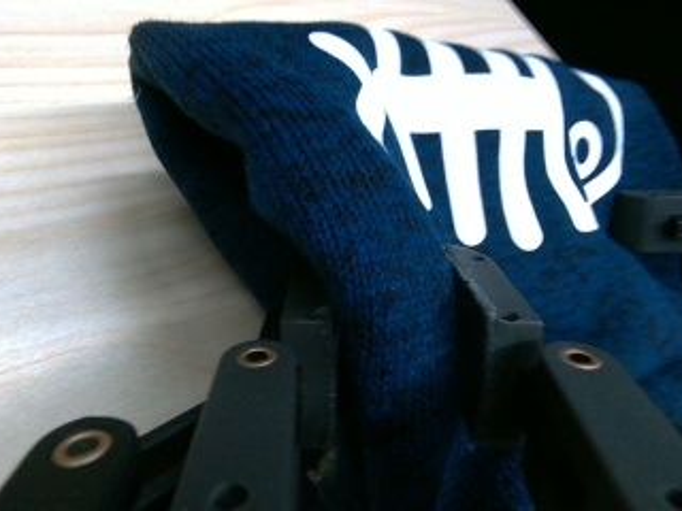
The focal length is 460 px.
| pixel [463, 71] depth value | 11 cm |
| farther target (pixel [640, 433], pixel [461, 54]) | pixel [461, 54] |
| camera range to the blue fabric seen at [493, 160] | 12 cm |
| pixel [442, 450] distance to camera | 8 cm |
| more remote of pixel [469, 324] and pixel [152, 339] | pixel [152, 339] |
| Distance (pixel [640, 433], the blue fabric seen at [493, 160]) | 8 cm |
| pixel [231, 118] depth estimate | 8 cm |
